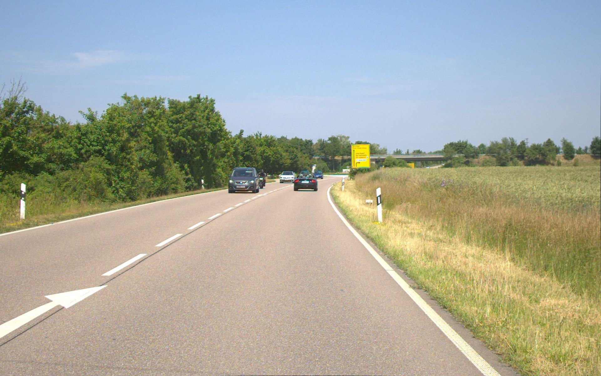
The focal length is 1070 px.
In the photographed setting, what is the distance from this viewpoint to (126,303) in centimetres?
1205

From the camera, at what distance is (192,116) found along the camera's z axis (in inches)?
3087

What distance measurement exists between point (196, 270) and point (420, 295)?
4.25 m

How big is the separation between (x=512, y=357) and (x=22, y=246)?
1353 centimetres

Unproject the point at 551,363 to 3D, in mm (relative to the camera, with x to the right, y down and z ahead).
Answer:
(1937, 1367, 8217)

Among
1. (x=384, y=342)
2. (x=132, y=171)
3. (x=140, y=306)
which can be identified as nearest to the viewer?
(x=384, y=342)

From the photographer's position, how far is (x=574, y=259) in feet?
52.9

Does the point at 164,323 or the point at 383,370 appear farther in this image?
the point at 164,323

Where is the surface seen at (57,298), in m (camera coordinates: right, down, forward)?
(-2.78, 1.31, 12.34)

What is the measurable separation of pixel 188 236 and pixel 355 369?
15.5 meters

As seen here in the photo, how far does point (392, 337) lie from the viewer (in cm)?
974

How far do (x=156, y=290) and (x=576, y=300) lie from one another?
5.26 meters

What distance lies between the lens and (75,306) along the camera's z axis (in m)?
11.7

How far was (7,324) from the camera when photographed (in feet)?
33.9

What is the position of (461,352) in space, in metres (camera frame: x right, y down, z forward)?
(1.38, 1.41, 9.07)

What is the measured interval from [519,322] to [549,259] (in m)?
6.80

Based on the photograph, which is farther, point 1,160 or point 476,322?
point 1,160

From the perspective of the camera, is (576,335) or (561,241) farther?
(561,241)

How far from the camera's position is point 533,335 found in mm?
8926

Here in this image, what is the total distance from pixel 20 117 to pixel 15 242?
2457 cm

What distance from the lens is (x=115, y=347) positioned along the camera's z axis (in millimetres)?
9111

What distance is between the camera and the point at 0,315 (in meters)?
10.9

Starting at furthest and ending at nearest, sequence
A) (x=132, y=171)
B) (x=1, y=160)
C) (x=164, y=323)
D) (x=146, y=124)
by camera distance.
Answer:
(x=146, y=124) → (x=132, y=171) → (x=1, y=160) → (x=164, y=323)
